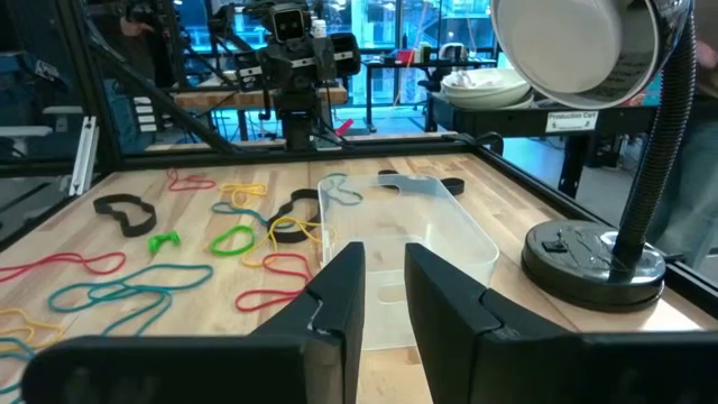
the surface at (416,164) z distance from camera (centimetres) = 72.1
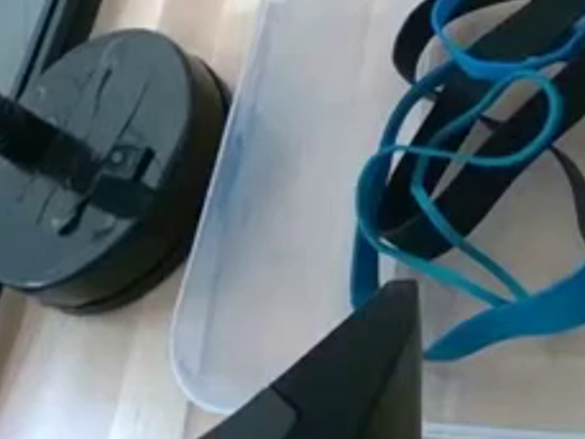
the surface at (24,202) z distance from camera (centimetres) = 37.6
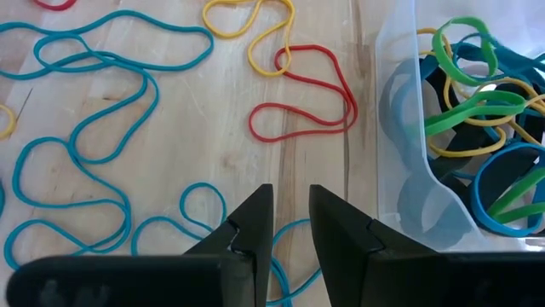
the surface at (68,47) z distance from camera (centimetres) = 19.1
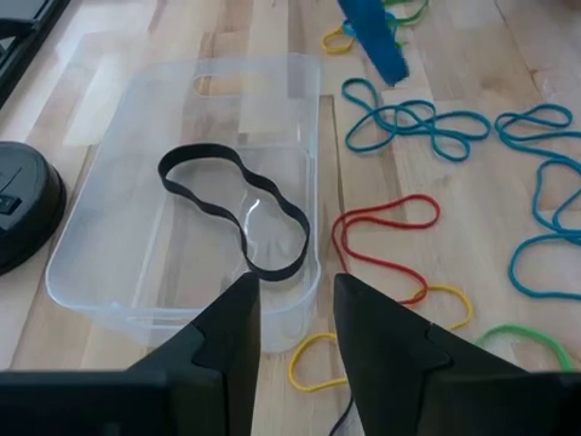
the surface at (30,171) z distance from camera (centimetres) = 30.4
